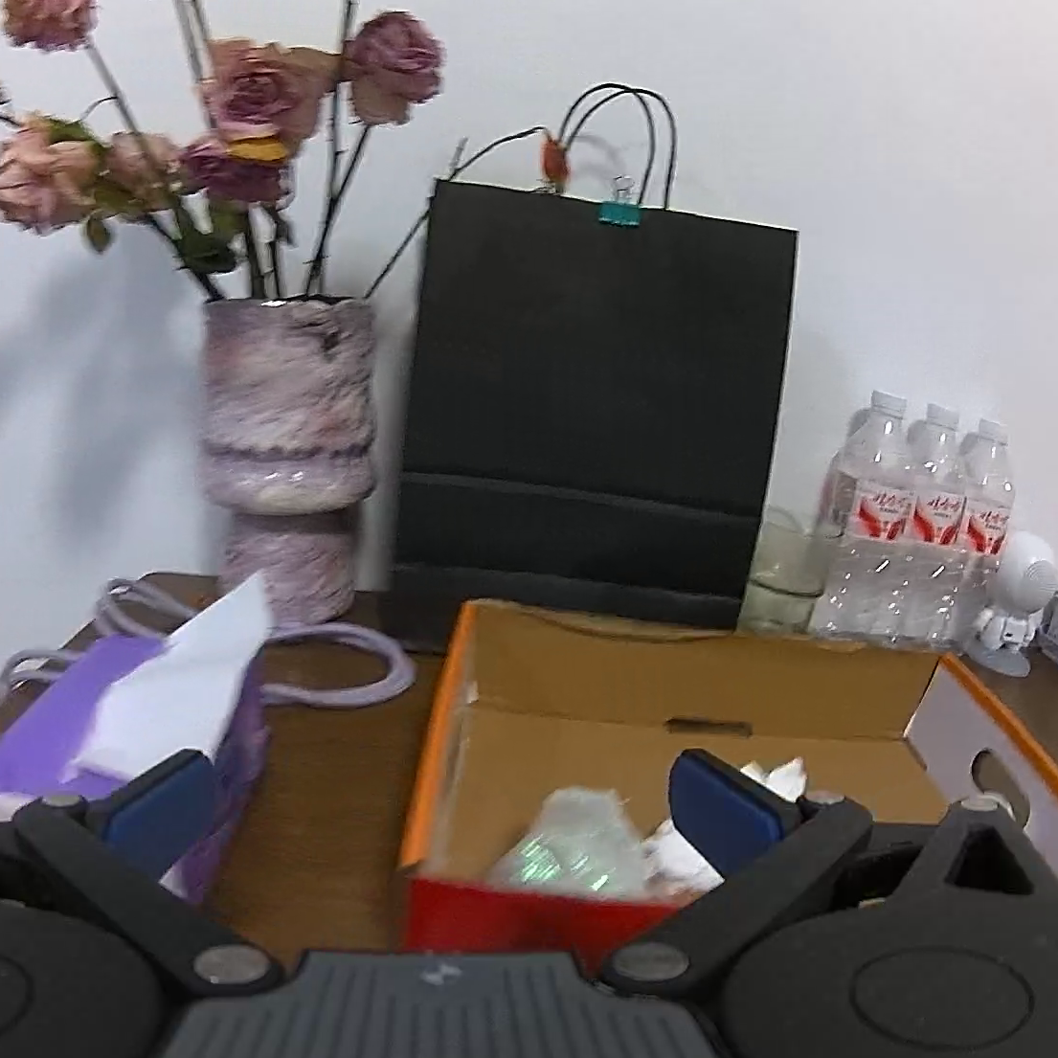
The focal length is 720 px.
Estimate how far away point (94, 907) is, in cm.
6.6
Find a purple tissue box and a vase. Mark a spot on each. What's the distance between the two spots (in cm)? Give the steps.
Purple tissue box: pixel (25, 764), depth ≈ 24.7 cm
Vase: pixel (285, 444), depth ≈ 46.2 cm
Difference across the image ≈ 17.7 cm
Depth difference = 46.2 − 24.7 = 21.5 cm
Distance = √(difference across the image² + depth difference²) = √(17.7² + 21.5²) = 27.8 cm
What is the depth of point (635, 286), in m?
0.431
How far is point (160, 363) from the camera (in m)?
0.574
